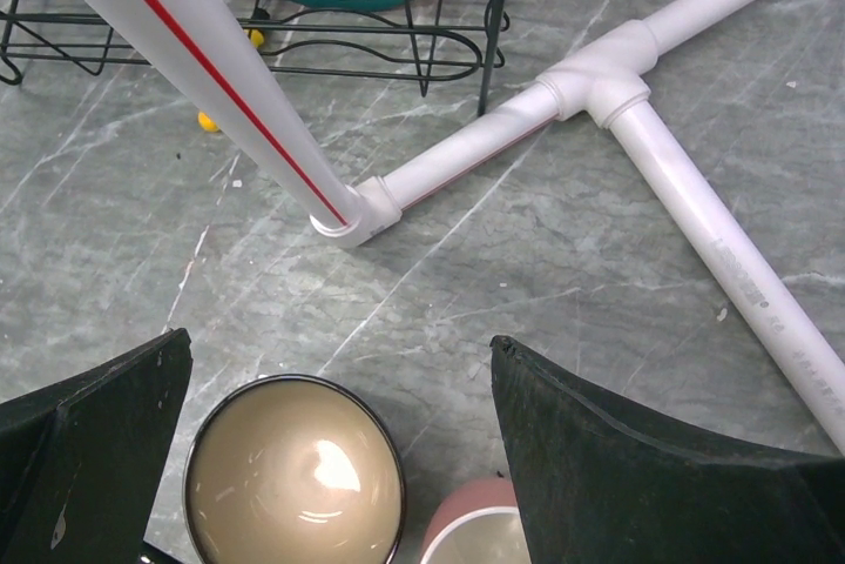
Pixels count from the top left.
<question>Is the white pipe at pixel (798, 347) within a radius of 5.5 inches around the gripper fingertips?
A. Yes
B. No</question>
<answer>B</answer>
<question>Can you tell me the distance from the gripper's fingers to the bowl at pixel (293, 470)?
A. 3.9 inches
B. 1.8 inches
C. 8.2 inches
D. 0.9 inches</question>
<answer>C</answer>
